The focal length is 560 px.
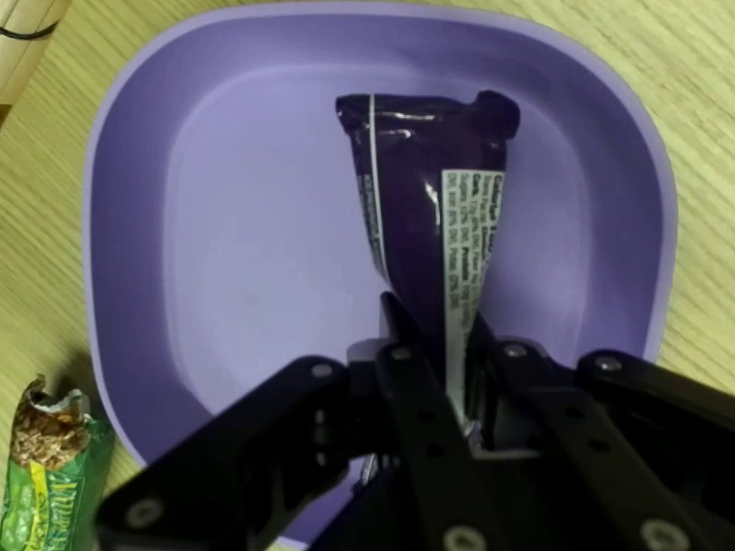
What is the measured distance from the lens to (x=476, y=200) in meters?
0.138

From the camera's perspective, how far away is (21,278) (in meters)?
0.237

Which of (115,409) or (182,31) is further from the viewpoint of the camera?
(115,409)

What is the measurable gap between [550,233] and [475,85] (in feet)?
0.173

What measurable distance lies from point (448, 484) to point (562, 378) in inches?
2.15

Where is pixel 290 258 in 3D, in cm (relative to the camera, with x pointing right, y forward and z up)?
(-2.9, 20.8, 0.6)

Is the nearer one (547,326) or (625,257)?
(625,257)

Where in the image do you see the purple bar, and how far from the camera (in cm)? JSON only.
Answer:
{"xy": [436, 229], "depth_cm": 13.8}

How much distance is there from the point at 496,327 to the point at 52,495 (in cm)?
19.9

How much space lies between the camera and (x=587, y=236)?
0.597ft

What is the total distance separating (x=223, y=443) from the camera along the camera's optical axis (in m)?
0.097

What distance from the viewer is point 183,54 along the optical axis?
0.173m

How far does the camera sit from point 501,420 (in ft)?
0.408

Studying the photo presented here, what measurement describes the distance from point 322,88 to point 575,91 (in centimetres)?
7.9

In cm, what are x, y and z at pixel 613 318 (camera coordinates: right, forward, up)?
(7.4, 17.7, -1.3)

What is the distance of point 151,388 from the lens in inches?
8.64

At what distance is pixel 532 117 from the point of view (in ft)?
0.577

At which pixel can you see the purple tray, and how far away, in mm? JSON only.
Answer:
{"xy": [258, 229], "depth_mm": 208}

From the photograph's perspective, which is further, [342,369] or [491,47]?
[491,47]
